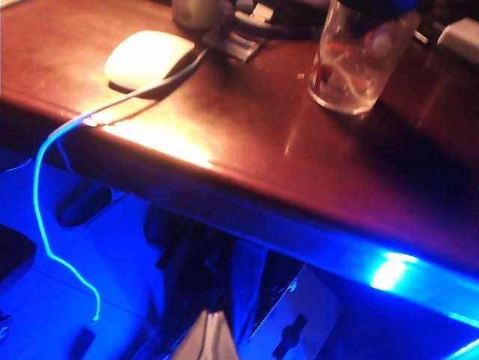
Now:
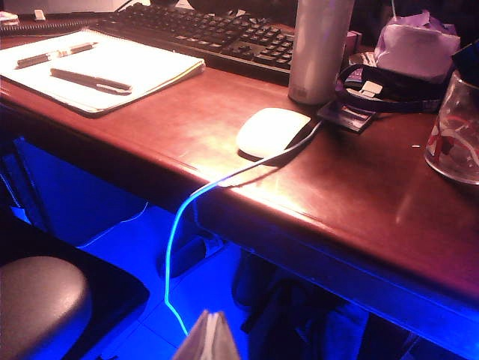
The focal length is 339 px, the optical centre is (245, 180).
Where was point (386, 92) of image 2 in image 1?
[277, 17]
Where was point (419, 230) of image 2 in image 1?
[295, 161]
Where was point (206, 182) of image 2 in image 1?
[67, 120]
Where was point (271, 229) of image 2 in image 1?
[148, 170]
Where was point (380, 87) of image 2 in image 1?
[272, 11]
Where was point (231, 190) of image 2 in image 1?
[101, 128]
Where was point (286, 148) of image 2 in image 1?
[164, 78]
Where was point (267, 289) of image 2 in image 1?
[180, 226]
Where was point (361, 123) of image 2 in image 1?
[250, 51]
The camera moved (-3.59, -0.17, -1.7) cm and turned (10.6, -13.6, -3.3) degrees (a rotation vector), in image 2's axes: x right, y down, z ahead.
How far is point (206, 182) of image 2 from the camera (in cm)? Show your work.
Match in image 1: (67, 120)
Lens distortion: small
With the camera's turn undone = (67, 120) rotated by (-10.6, 13.6, 3.3) degrees = (163, 179)
Parallax in x = 163 - 206 = -43 px
Pixels from centre = 163 - 245 = -82 px
Depth = (focal length × move right - pixels from centre × move ahead) / parallax = (339 × (-3.59) - (-82) × (-1.7)) / (-43) = (-1217.01 - 139.4) / (-43) = -1356.41 / (-43) = 31.5 cm
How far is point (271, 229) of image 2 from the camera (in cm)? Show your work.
Match in image 1: (148, 170)
Lens distortion: small
With the camera's turn undone = (148, 170) rotated by (-10.6, 13.6, 3.3) degrees = (230, 229)
Parallax in x = 230 - 271 = -41 px
Pixels from centre = 230 - 245 = -15 px
Depth = (focal length × move right - pixels from centre × move ahead) / parallax = (339 × (-3.59) - (-15) × (-1.7)) / (-41) = (-1217.01 - 25.5) / (-41) = -1242.51 / (-41) = 30.3 cm
